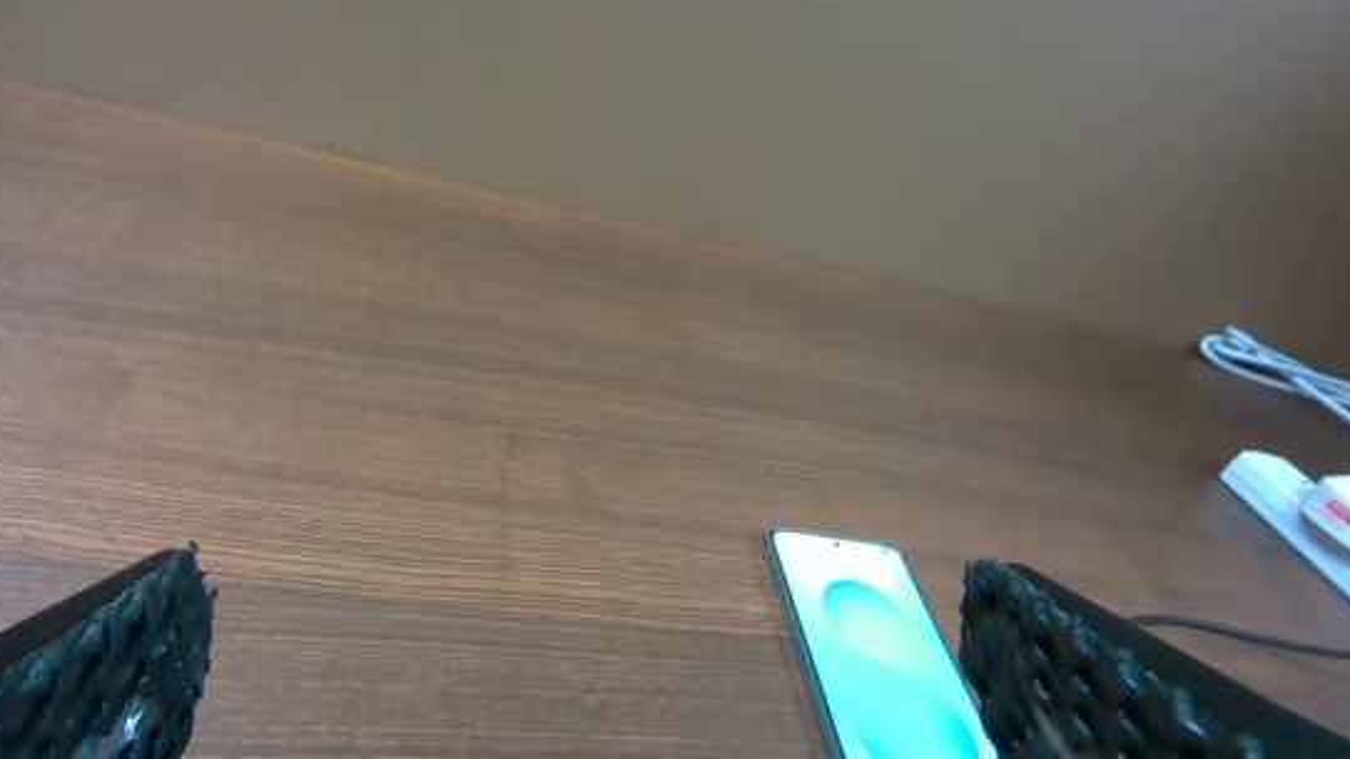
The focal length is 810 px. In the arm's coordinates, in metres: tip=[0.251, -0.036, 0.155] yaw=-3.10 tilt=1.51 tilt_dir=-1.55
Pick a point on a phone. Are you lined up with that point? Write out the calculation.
Phone: at (895, 700)
Going straight down, the gripper lands: below the image
Gap right in the image ≈ 0.168 m
Gap up in the image ≈ 0.127 m
Image right, in the arm's axes = (cos(yaw), sin(yaw)) = (cos(-3.10), sin(-3.10)) = (-0.999, -0.042)
Image up, in the arm's axes = (-sin(yaw), cos(yaw)) = (0.042, -0.999)
Move = gap right × image right + gap up × image up = 0.168 × (-0.999, -0.042) + 0.127 × (0.042, -0.999) = (-0.162, -0.134) m
Target = tip + move = (0.251, -0.036) + (-0.162, -0.134) = (0.089, -0.170) m
Distance to move = √((-0.162)² + (-0.134)²) = 0.210 m
Lined up (within 0.02 m)? 0.210 ≥ 0.02, so no
